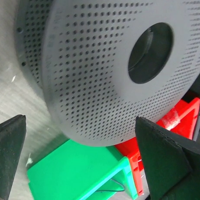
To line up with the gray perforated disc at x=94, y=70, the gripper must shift right.
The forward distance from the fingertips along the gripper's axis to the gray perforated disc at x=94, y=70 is 0.016 m.
